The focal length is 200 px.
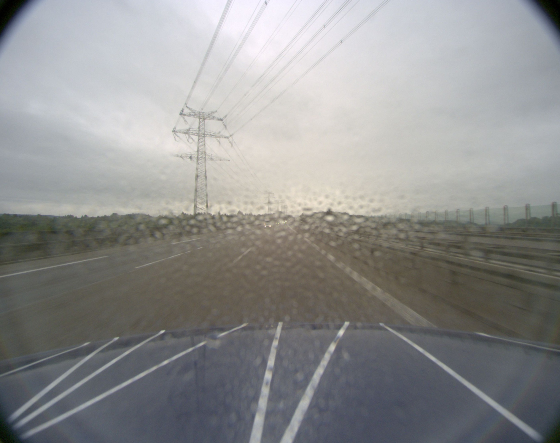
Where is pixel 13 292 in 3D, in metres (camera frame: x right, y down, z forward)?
(-7.38, 1.89, 5.41)

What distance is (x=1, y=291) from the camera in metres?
5.55

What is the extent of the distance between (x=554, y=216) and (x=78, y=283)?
34499 millimetres

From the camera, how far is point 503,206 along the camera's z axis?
2259cm

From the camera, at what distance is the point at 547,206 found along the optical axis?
1884cm

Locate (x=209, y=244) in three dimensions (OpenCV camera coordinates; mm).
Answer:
(-5897, 1729, 16242)

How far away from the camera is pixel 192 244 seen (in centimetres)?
1691

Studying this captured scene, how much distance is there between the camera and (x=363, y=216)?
62.5 meters

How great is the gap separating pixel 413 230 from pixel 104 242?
4564cm

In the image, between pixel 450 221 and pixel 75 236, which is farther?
pixel 450 221

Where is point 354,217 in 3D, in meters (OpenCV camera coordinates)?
(26.27, -2.21, 70.55)

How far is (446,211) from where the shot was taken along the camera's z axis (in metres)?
30.5

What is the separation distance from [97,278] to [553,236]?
3223 cm

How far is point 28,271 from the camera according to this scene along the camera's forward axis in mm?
8132

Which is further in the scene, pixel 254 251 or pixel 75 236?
pixel 75 236

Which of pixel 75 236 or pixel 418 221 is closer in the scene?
pixel 75 236

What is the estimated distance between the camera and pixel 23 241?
1164 cm

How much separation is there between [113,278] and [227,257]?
14.6 ft

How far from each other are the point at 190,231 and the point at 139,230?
9.21 metres

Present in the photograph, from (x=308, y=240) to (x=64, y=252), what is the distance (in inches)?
680

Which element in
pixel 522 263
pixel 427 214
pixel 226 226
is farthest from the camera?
pixel 226 226

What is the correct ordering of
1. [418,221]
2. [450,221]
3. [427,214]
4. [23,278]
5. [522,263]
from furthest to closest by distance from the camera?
[418,221]
[427,214]
[450,221]
[23,278]
[522,263]

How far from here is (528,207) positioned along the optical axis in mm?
20435
